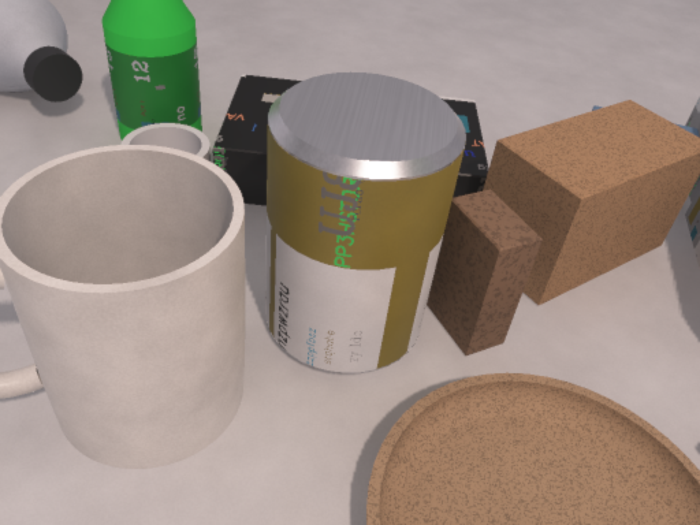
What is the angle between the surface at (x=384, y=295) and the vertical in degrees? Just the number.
0

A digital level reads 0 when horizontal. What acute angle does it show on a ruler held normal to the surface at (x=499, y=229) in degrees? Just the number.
90

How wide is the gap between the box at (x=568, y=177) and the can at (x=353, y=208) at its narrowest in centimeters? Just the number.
5.5

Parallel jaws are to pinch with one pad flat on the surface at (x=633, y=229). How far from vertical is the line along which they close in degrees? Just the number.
90

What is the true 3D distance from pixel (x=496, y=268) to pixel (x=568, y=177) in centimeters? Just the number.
6.6

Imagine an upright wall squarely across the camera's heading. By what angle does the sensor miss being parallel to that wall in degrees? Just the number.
41

